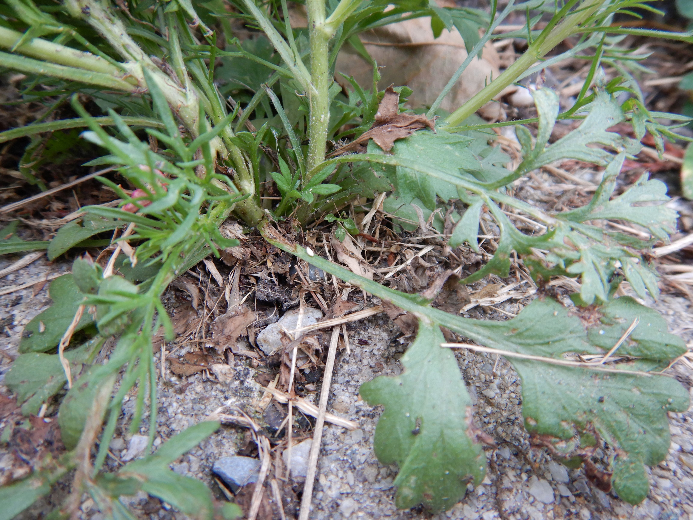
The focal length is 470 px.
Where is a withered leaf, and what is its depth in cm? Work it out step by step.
Position in the image: (387, 126)
Endpoints: (329, 157), (423, 114)
Size in the image = √((423 − 329)² + (157 − 114)²) = 103 px
Actual size ≈ 1.7 cm
Depth = focal length × actual size / size in the image = 470 × 1.7 / 103 = 7.8 cm
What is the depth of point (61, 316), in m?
0.075
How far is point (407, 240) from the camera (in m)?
0.091
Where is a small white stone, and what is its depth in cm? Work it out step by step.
Position in the image: (288, 324)
Endpoints: (258, 346), (316, 308)
Size in the image = √((316 − 258)² + (346 − 308)²) = 69 px
Actual size ≈ 1.2 cm
Depth = focal length × actual size / size in the image = 470 × 1.2 / 69 = 8.2 cm
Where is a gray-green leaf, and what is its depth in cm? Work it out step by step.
Position in the image: (426, 425)
Endpoints: (419, 324), (437, 509)
Size in the image = √((437 − 419)² + (509 − 324)²) = 186 px
Actual size ≈ 2.5 cm
Depth = focal length × actual size / size in the image = 470 × 2.5 / 186 = 6.3 cm
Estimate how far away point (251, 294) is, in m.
0.084
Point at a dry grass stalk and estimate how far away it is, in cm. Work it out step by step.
Position in the image: (544, 360)
Endpoints: (442, 343), (650, 376)
Size in the image = √((650 − 442)² + (376 − 343)²) = 211 px
Actual size ≈ 3.1 cm
Depth = focal length × actual size / size in the image = 470 × 3.1 / 211 = 6.9 cm
